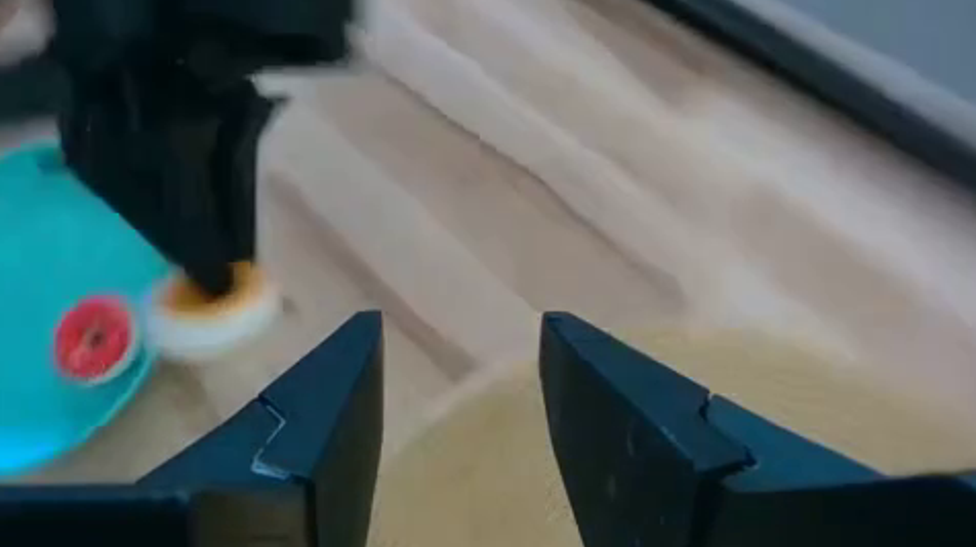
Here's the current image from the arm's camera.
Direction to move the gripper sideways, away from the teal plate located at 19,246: right.
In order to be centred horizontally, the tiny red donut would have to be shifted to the right.
